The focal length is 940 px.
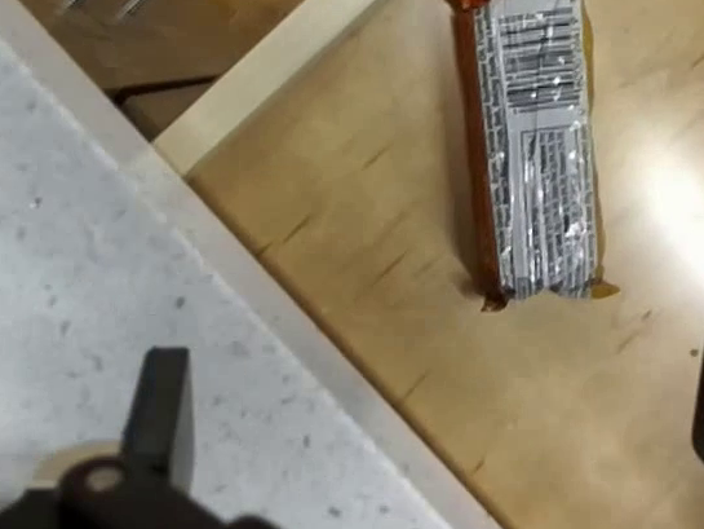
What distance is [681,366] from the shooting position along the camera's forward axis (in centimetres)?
36.2

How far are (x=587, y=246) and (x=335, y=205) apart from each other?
0.090 metres

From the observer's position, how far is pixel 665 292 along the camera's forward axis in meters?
0.356

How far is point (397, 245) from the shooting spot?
35.4 cm

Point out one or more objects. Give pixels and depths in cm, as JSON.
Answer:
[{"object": "gold-wrapped bar", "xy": [538, 129], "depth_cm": 31.7}]

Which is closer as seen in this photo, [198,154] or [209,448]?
[209,448]

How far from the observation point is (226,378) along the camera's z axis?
20.5 centimetres

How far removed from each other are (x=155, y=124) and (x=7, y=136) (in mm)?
201

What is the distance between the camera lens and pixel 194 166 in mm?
260

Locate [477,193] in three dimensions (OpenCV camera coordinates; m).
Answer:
(0.043, -0.025, 0.331)

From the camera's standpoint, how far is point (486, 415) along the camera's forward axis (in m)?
0.367

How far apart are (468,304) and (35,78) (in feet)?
0.675

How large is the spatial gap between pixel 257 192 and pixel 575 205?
113 mm

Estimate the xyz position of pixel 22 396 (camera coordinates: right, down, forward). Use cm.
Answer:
(-7.4, 3.0, 20.6)

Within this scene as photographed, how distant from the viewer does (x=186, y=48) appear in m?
0.602

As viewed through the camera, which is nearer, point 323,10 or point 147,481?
point 147,481

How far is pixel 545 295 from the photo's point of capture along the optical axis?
14.06 inches

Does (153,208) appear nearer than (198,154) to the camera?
Yes
